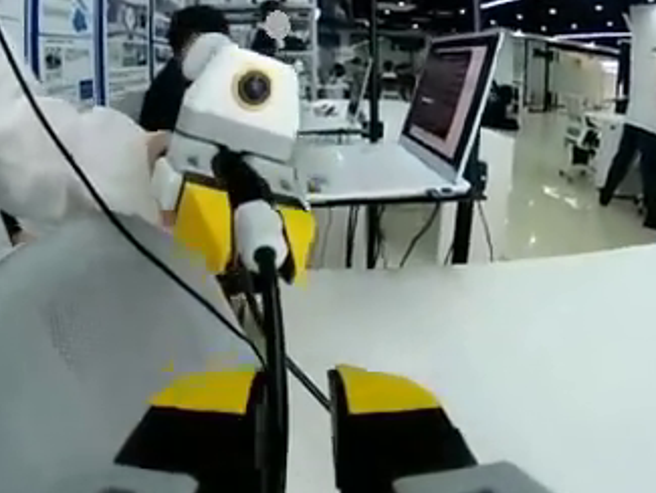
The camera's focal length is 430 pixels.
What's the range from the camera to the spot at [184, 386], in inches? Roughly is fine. The spot at [184, 386] sits about 4 inches away.
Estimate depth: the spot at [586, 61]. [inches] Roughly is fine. Around 176 inches.
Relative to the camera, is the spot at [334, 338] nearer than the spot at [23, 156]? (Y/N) N
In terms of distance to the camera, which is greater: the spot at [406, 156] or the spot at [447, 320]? That's the spot at [406, 156].
